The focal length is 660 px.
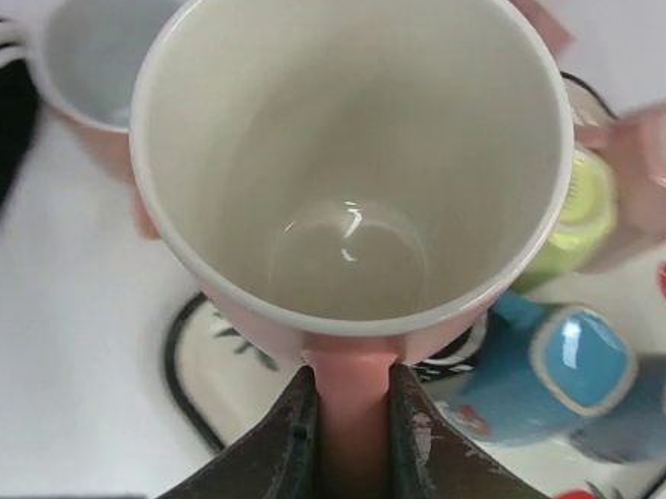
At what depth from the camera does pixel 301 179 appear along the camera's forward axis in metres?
0.184

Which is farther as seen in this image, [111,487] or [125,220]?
[125,220]

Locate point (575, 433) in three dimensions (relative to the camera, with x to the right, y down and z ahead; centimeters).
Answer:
(14.9, 11.3, 38.9)

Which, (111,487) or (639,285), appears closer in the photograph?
(111,487)

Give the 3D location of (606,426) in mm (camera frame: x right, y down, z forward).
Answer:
(157, 102, 364)

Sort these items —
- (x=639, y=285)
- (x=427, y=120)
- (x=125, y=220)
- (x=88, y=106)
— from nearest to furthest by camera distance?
(x=427, y=120), (x=88, y=106), (x=125, y=220), (x=639, y=285)

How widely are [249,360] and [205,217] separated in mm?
248

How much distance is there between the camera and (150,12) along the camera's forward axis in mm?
336

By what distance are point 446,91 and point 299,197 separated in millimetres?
56

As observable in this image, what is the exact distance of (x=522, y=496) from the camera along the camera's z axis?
0.076 m

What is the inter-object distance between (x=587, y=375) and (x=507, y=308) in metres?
0.052

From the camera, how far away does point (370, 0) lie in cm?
14.1

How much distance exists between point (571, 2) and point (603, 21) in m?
0.029

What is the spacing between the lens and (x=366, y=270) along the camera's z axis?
19.0 centimetres

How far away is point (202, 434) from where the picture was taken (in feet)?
1.159

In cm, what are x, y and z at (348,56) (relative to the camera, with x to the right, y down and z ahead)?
(0.4, -4.4, 15.3)

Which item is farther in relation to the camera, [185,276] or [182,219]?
[185,276]

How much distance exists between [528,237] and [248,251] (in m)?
0.079

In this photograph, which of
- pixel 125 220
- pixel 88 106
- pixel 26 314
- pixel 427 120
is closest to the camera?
pixel 427 120

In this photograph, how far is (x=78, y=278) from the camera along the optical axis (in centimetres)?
37.9

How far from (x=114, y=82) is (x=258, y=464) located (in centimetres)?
32.7

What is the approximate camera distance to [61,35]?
1.054ft

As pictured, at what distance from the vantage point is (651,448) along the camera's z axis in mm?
349
